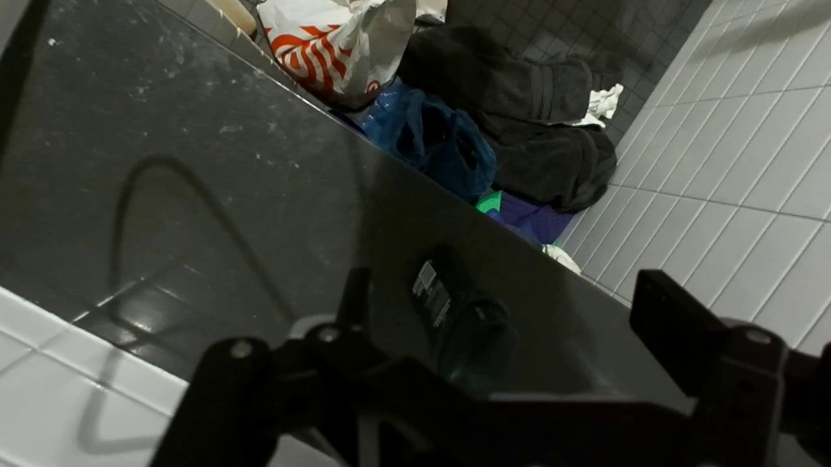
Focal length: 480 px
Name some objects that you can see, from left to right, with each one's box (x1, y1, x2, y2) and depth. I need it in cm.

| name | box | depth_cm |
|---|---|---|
| white orange plastic bag | [257, 0, 416, 108] | 99.3 |
| blue plastic bag | [362, 83, 497, 203] | 102.2 |
| black towel | [399, 27, 592, 141] | 116.0 |
| dark bottle | [409, 245, 517, 396] | 21.0 |
| purple green package | [477, 191, 573, 245] | 128.9 |
| black towel | [491, 125, 617, 213] | 121.2 |
| crumpled white paper | [543, 245, 582, 275] | 94.7 |
| crumpled white paper | [571, 84, 624, 128] | 123.7 |

